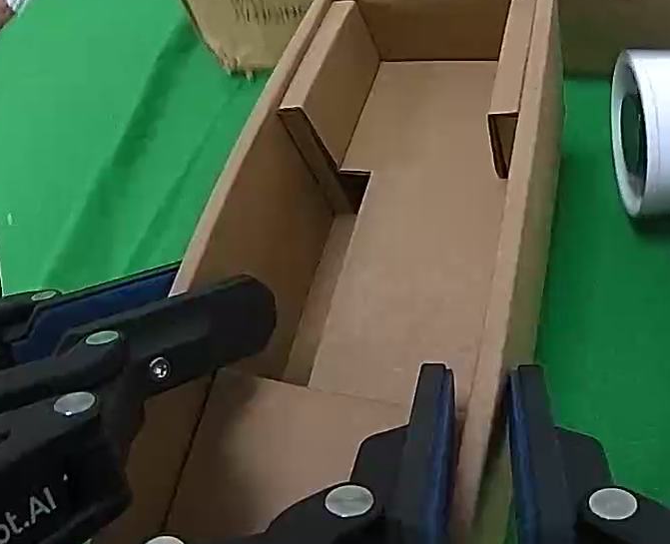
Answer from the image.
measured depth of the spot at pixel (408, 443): 9.2 centimeters
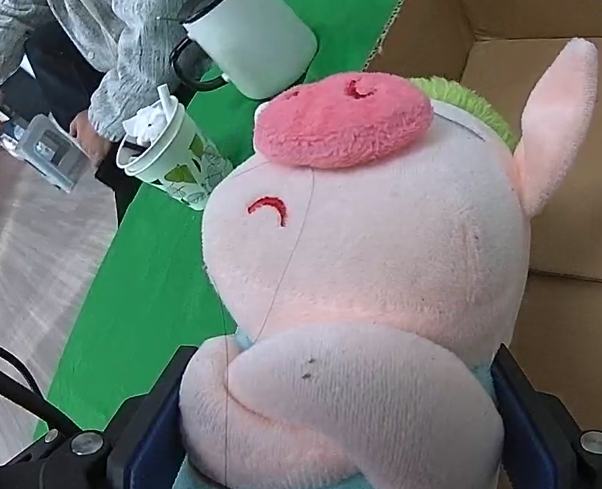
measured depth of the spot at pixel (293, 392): 8.0 centimeters
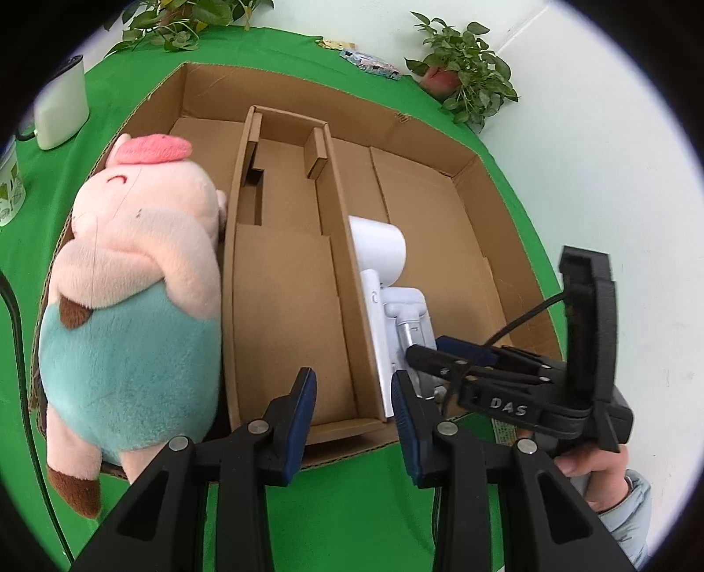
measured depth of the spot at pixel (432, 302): 26.2 centimeters
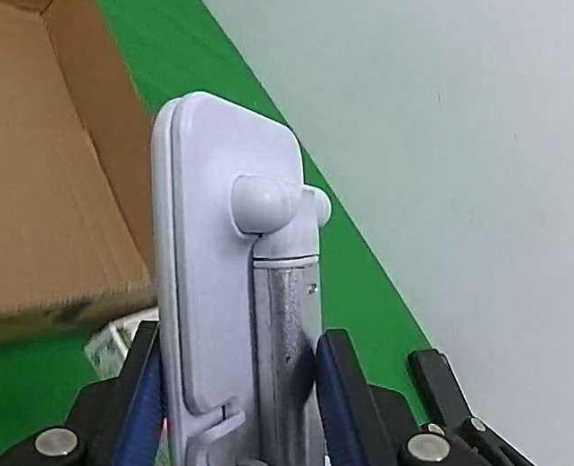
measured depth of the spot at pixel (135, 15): 63.0 centimeters
